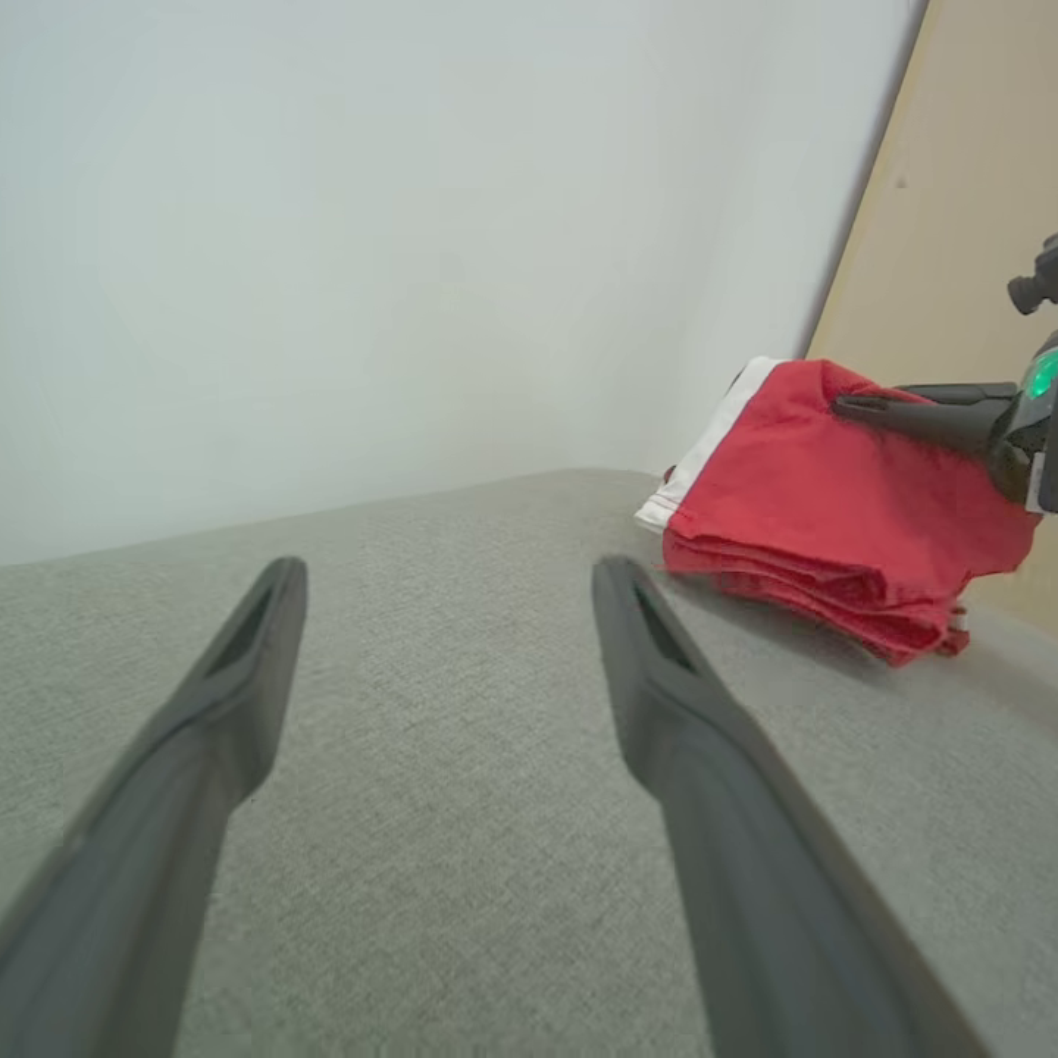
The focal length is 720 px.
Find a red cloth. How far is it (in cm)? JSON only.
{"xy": [841, 519], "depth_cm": 34.6}
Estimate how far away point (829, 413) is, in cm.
37.1
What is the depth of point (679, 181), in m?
0.723
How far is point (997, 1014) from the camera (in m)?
0.166
